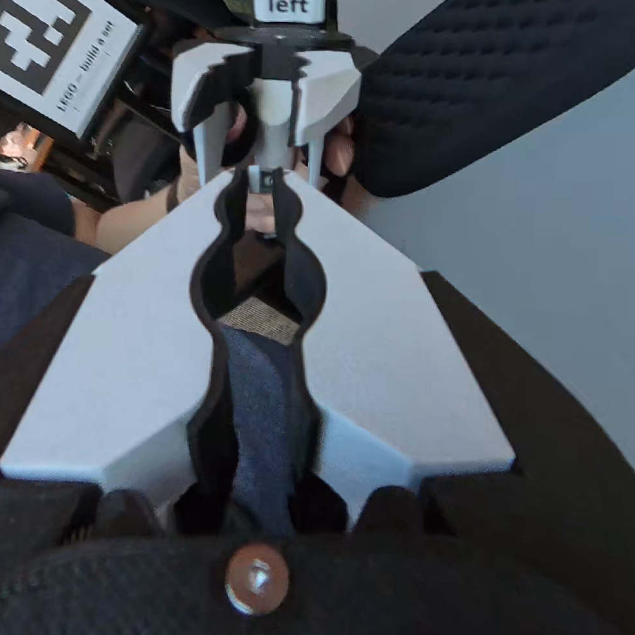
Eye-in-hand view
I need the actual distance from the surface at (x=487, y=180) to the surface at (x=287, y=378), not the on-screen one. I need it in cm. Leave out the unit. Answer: 16.3
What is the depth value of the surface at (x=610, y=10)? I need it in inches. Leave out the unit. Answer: 8.6
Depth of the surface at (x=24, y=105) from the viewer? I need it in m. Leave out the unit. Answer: 0.668
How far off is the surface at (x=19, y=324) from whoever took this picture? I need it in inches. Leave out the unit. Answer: 10.8
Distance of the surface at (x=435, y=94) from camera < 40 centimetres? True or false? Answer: True.
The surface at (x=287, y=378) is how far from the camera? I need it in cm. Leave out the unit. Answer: 33.1
